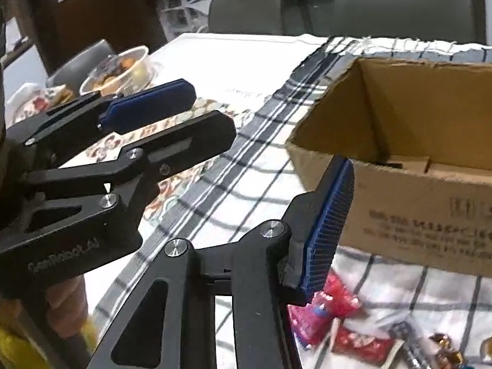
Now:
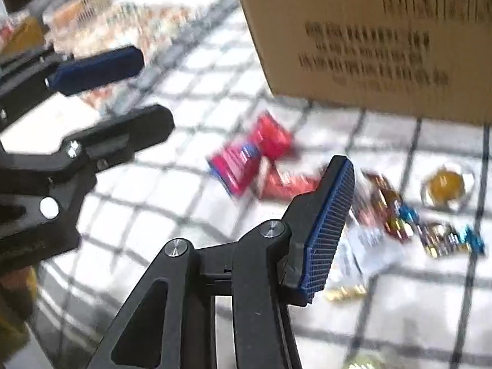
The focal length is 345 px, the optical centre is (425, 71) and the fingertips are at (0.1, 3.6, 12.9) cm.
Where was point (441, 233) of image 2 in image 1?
out of view
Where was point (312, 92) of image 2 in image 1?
[375, 250]
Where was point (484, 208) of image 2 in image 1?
out of view
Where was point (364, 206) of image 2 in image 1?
[429, 361]
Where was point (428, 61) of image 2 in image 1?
out of view
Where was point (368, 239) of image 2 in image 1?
out of view
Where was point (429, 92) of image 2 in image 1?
[490, 262]
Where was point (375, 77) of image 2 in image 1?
[439, 250]
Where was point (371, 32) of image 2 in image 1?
[437, 225]
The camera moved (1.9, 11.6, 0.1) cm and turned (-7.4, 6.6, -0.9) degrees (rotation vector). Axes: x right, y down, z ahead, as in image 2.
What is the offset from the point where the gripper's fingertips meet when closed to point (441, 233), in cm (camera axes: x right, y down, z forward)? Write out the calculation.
In image 1: out of view, so can't triangulate
Depth by eye ≈ 21.1 cm
Right of the camera ≈ 1.0 cm
Down from the camera ≈ 10.8 cm
Offset = (right, down, depth) - fingertips = (1.0, 10.8, 21.1) - (0.1, 3.6, 12.9) = (0.9, 7.2, 8.2) cm
Between the fingers? no
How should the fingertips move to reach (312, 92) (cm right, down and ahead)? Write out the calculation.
In image 1: (375, 250)
Lens distortion: too large to triangulate
Depth by eye ≈ 31.7 cm
Right of the camera ≈ -10.8 cm
Down from the camera ≈ 2.0 cm
Offset = (right, down, depth) - fingertips = (-10.8, 2.0, 31.7) - (0.1, 3.6, 12.9) = (-10.9, -1.6, 18.8) cm
Between the fingers? no
